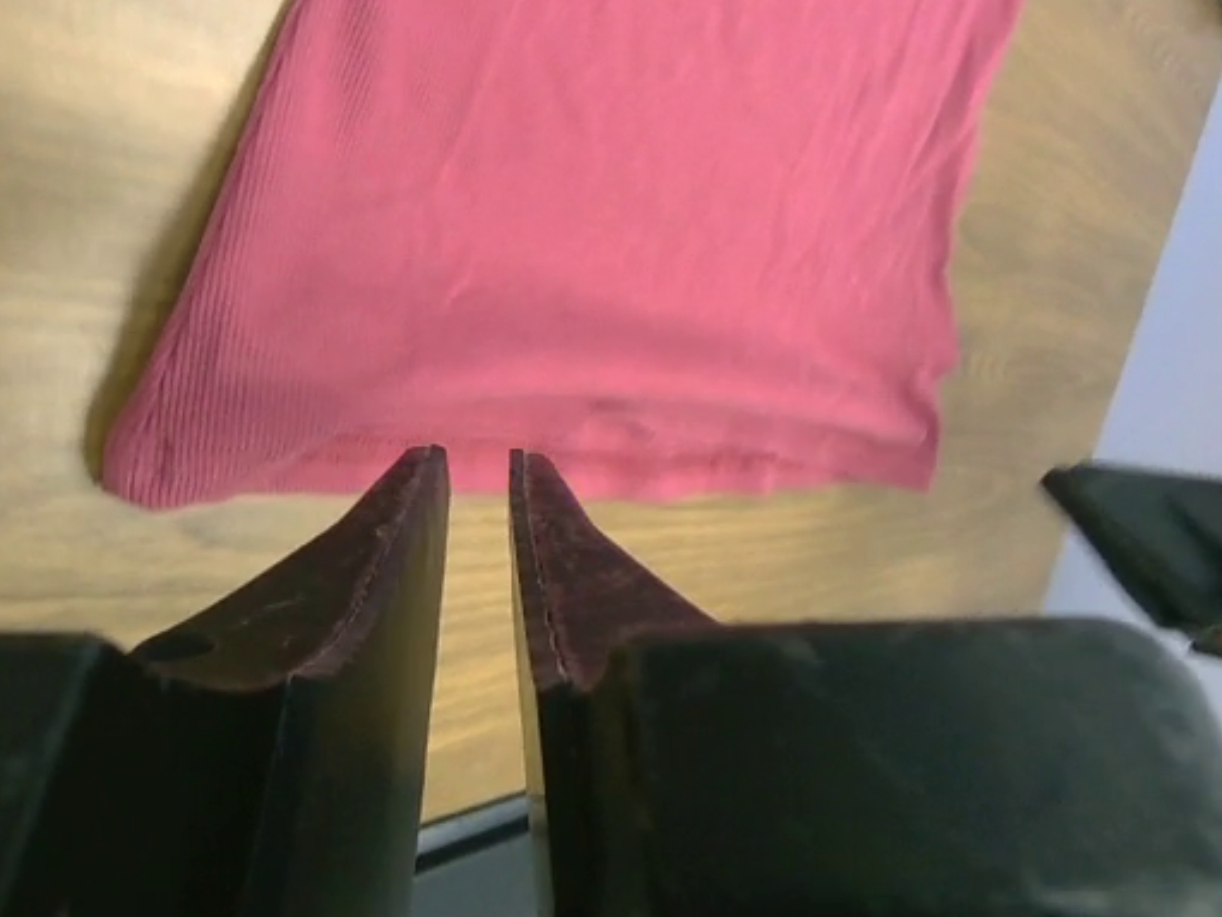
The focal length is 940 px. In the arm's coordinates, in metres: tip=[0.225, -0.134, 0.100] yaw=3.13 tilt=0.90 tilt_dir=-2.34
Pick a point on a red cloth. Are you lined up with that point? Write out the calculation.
Red cloth: pixel (594, 183)
Where the gripper would land, going straight down: (220, 350)
Gap right in the image ≈ 0.121 m
Gap up in the image ≈ 0.030 m
Image right, in the arm's axes = (cos(yaw), sin(yaw)) = (cos(3.13), sin(3.13)) = (-1.000, 0.012)
Image up, in the arm's axes = (-sin(yaw), cos(yaw)) = (-0.012, -1.000)
Move = gap right × image right + gap up × image up = 0.121 × (-1.000, 0.012) + 0.030 × (-0.012, -1.000) = (-0.121, -0.029) m
New position = tip + move = (0.225, -0.134) + (-0.121, -0.029) = (0.104, -0.163) m
Length of the move = √((-0.121)² + (-0.029)²) = 0.124 m
Lined up (within 0.02 m)? 0.124 ≥ 0.02, so no
